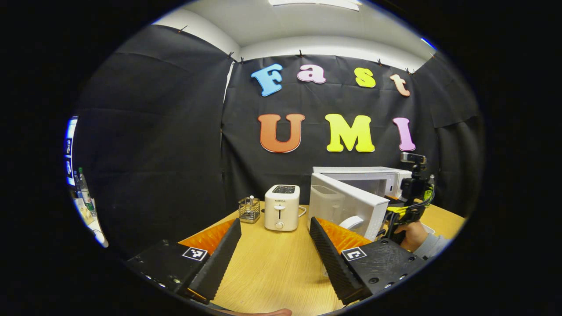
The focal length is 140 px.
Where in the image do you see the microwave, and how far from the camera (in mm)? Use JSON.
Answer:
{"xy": [373, 177], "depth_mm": 411}

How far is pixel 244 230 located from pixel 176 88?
0.958 metres

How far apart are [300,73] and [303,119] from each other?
0.462 metres

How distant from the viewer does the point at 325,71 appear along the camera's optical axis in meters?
0.879

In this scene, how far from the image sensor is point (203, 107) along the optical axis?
0.798 metres

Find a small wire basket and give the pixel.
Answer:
[249,209]

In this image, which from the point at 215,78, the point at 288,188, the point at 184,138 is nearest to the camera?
the point at 288,188

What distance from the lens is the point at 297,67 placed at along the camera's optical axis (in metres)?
0.912

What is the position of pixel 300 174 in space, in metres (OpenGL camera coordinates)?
(0.134, -0.103, -0.878)

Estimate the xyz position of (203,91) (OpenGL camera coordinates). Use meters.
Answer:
(-0.533, 0.554, -0.776)

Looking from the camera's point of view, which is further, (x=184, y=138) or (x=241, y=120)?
(x=241, y=120)

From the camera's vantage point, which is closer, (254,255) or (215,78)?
(254,255)

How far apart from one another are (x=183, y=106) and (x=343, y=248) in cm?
97.8

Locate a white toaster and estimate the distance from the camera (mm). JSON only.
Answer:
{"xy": [281, 207], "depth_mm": 433}

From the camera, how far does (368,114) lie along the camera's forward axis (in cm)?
80.9

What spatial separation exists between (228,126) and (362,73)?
1.224 m

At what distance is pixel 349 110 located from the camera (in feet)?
2.759

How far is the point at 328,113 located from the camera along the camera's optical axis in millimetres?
867

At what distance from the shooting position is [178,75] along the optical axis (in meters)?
0.561

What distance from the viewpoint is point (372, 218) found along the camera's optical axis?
13.7 centimetres
